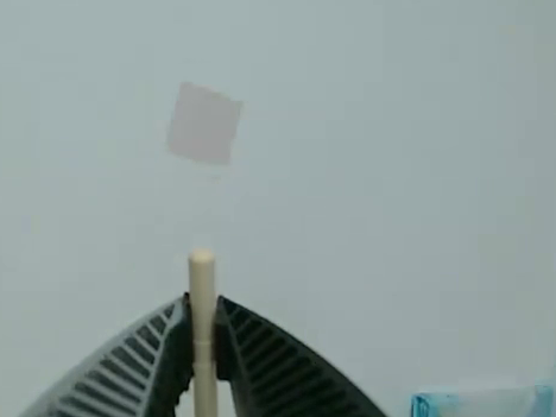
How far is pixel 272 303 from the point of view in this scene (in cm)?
47.2

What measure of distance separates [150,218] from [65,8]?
0.154 metres

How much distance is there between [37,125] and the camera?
33.8cm

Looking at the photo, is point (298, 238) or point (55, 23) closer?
point (55, 23)

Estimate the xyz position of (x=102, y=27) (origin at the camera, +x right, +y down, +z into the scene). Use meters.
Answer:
(-0.111, -0.114, 0.336)

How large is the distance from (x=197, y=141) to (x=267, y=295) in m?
0.152

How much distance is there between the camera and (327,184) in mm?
460

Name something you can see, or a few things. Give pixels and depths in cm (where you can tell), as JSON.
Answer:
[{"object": "single chopstick", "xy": [204, 381]}, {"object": "pale wall", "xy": [49, 108], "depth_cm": 33.8}]

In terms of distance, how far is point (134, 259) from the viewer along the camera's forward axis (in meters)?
0.404

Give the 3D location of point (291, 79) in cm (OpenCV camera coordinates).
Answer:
(1.0, -9.9, 41.5)

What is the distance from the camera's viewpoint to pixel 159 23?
1.149 ft

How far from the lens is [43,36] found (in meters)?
0.322

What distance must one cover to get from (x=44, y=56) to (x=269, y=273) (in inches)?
9.62

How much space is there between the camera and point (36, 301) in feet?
1.244

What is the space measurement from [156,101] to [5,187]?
114 millimetres

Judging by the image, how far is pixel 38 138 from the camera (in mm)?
342
